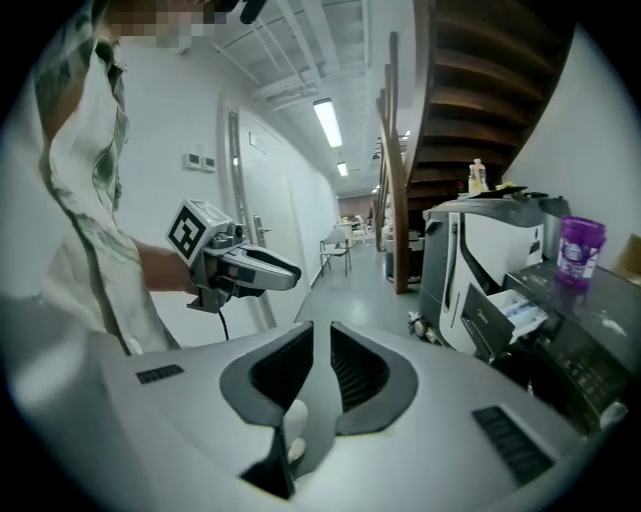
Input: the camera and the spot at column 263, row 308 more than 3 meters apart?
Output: no
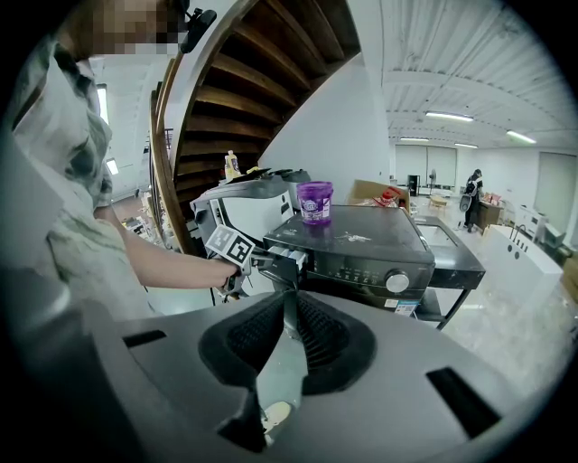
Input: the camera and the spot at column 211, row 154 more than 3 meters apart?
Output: no
